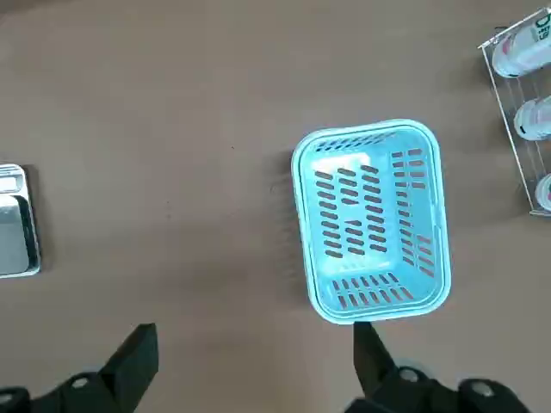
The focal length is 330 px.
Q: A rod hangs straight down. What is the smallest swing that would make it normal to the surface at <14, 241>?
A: 1 deg
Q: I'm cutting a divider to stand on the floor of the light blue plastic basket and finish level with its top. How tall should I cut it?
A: 0.147 metres
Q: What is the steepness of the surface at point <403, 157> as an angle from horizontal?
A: 86 deg
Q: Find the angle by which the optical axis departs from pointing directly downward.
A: 5 deg
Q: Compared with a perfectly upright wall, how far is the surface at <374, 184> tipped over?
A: 88 deg
